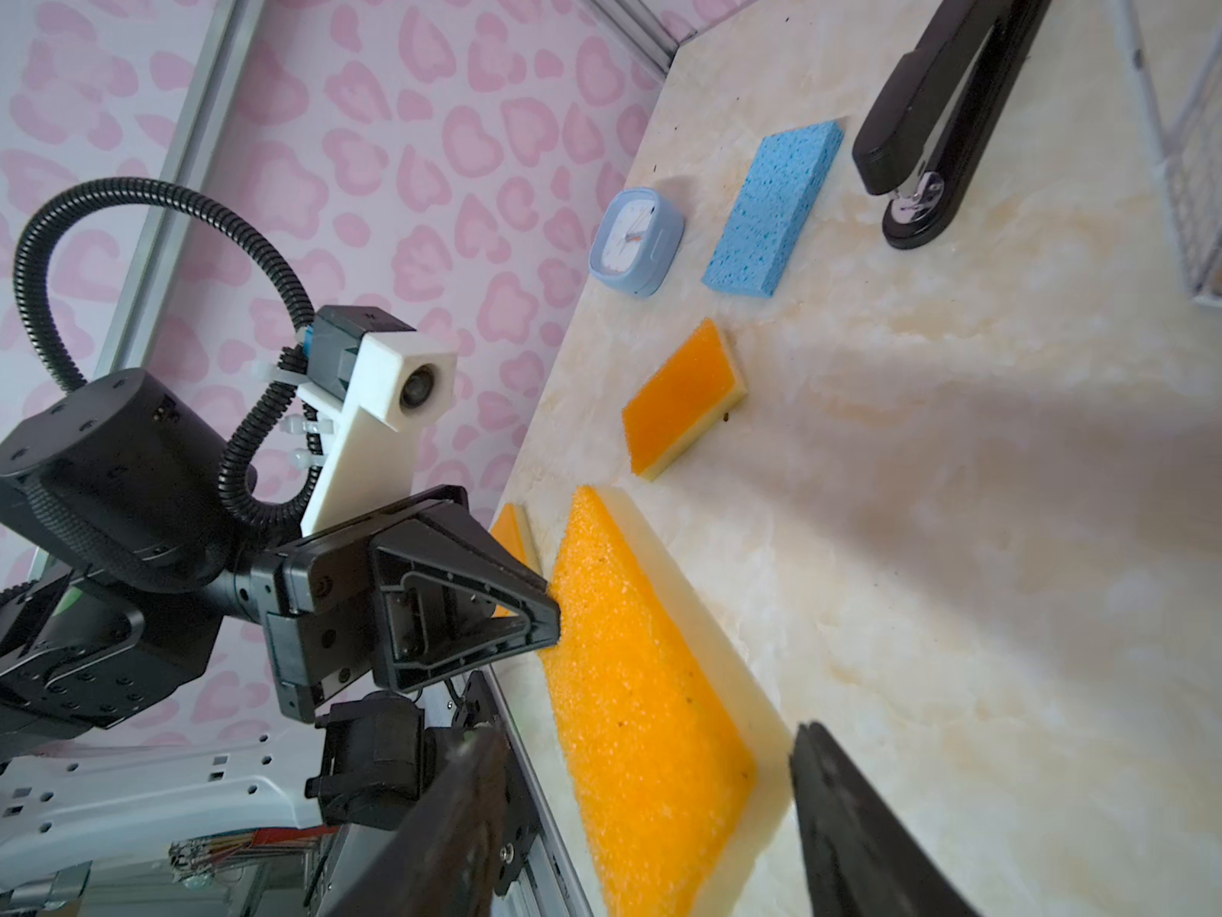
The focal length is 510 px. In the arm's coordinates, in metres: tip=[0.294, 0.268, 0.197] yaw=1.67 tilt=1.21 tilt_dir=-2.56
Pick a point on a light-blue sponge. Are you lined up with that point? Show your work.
Light-blue sponge: pixel (794, 157)
Going straight down, the gripper lands at: (731, 755)
Error right in the picture ≈ -0.022 m, ignoring height (the point only appears right of the landing spot because of the viewpoint)
Error up in the picture ≈ 0.367 m
Picture right, in the arm's axes = (cos(yaw), sin(yaw)) = (cos(1.67), sin(1.67)) = (-0.099, 0.995)
Picture up, in the arm's axes = (-sin(yaw), cos(yaw)) = (-0.995, -0.099)
Move = error right · picture right + error up · picture up = -0.022 · (-0.099, 0.995) + 0.367 · (-0.995, -0.099) = (-0.363, -0.058) m
Target = tip + move = (0.294, 0.268) + (-0.363, -0.058) = (-0.069, 0.210) m
Distance to move = √((-0.363)² + (-0.058)²) = 0.368 m
Lined up (within 0.02 m)? 0.368 ≥ 0.02, so no
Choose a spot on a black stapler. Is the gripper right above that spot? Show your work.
Black stapler: pixel (952, 81)
Going straight down, the gripper lands at: (731, 755)
Error right in the picture ≈ 0.076 m
Error up in the picture ≈ 0.282 m
Picture right, in the arm's axes = (cos(yaw), sin(yaw)) = (cos(1.67), sin(1.67)) = (-0.099, 0.995)
Picture up, in the arm's axes = (-sin(yaw), cos(yaw)) = (-0.995, -0.099)
Move = error right · picture right + error up · picture up = 0.076 · (-0.099, 0.995) + 0.282 · (-0.995, -0.099) = (-0.288, 0.048) m
Target = tip + move = (0.294, 0.268) + (-0.288, 0.048) = (0.006, 0.316) m
Distance to move = √((-0.288)² + 0.048²) = 0.292 m
Lined up (within 0.02 m)? 0.292 ≥ 0.02, so no
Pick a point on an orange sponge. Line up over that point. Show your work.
Orange sponge: pixel (697, 387)
Going straight down, the gripper lands at: (731, 755)
Error right in the picture ≈ -0.134 m
Error up in the picture ≈ 0.234 m
Picture right, in the arm's axes = (cos(yaw), sin(yaw)) = (cos(1.67), sin(1.67)) = (-0.099, 0.995)
Picture up, in the arm's axes = (-sin(yaw), cos(yaw)) = (-0.995, -0.099)
Move = error right · picture right + error up · picture up = -0.134 · (-0.099, 0.995) + 0.234 · (-0.995, -0.099) = (-0.220, -0.156) m
Target = tip + move = (0.294, 0.268) + (-0.220, -0.156) = (0.074, 0.112) m
Distance to move = √((-0.220)² + (-0.156)²) = 0.270 m
Lined up to begin with (within 0.02 m)? 0.270 ≥ 0.02, so no
